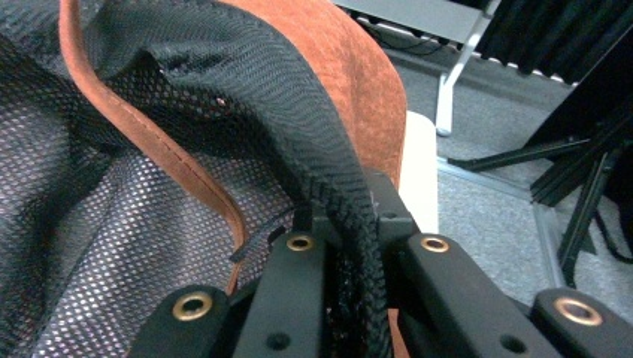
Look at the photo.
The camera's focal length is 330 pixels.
Q: depth of the spot at pixel column 532, row 172 relative to the spot at pixel column 603, row 118, how much more
Use mm.
A: The spot at pixel column 532, row 172 is more remote from the camera than the spot at pixel column 603, row 118 by 311 millimetres.
Q: Compared with the spot at pixel column 509, row 184, is the spot at pixel column 269, row 276 closer to the camera? (Y/N)
A: Y.
Q: What is the depth value of the spot at pixel column 603, row 248? Use mm.
A: The camera is separated from the spot at pixel column 603, row 248 by 1172 millimetres.
Q: I'd like the distance from the camera to the spot at pixel column 314, row 251. Use mm.
A: Seen from the camera, the spot at pixel column 314, row 251 lies at a depth of 71 millimetres.
Q: Compute the depth of the spot at pixel column 474, row 30 in camera coordinates. Use mm.
A: In this image, the depth of the spot at pixel column 474, row 30 is roughly 1409 millimetres.
Q: Give the 3D distance separating the spot at pixel column 269, row 276 and the spot at pixel column 509, row 184. Use mm.
A: The straight-line distance between the spot at pixel column 269, row 276 and the spot at pixel column 509, row 184 is 1451 millimetres.
